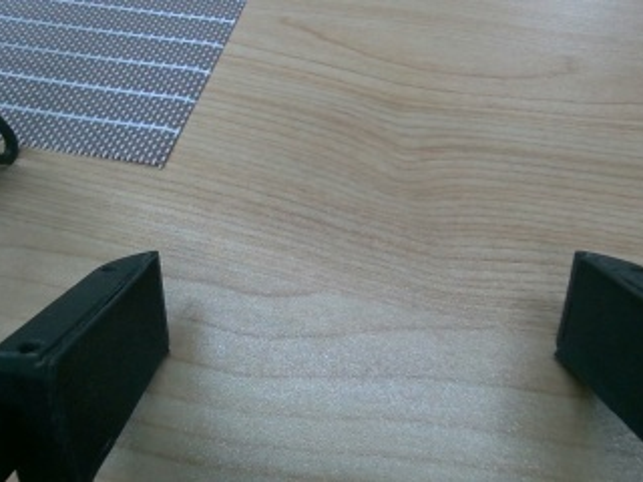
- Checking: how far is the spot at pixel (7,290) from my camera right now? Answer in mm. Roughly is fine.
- 105 mm
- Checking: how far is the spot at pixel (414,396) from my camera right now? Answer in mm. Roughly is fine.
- 93 mm
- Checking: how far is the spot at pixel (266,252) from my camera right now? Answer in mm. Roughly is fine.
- 109 mm
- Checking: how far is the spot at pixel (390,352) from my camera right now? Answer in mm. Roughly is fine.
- 97 mm
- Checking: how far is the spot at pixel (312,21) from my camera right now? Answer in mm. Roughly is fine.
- 149 mm
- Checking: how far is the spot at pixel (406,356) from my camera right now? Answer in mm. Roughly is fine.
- 97 mm
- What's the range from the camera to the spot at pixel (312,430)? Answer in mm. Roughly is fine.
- 90 mm
